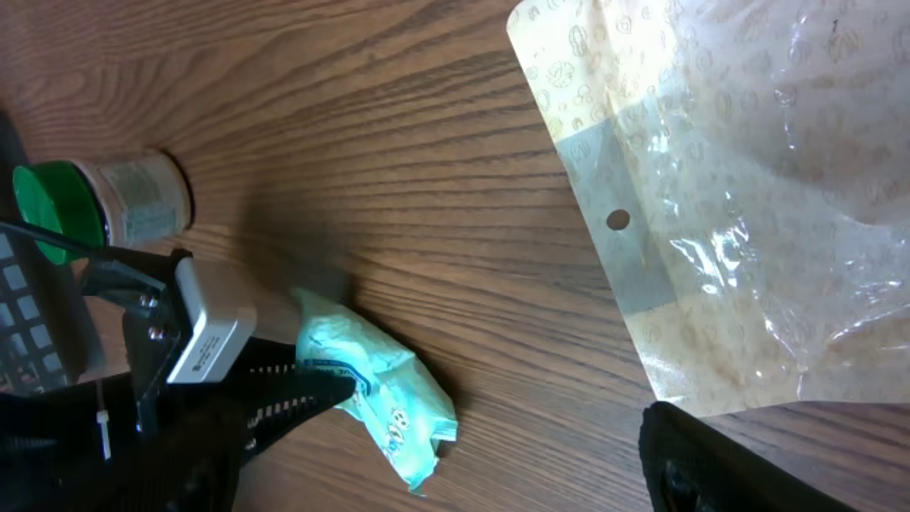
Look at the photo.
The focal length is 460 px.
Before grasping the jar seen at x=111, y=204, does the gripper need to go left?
Yep.

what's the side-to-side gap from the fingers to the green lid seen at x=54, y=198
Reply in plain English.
Approximately 243 mm to the left.

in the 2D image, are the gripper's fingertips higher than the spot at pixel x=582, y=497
Yep.

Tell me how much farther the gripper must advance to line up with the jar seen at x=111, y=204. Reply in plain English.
213 mm from the fingertips.

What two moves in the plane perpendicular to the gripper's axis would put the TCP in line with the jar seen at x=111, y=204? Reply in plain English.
It's 224 mm to the left and 24 mm down.

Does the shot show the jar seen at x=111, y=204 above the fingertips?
Yep.

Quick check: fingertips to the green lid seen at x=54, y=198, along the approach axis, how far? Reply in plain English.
194 mm forward.

